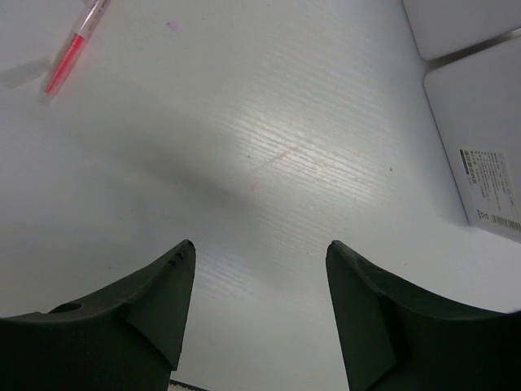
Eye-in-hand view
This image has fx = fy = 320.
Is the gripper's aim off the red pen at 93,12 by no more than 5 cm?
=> no
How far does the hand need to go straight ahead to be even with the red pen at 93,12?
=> about 0.156 m
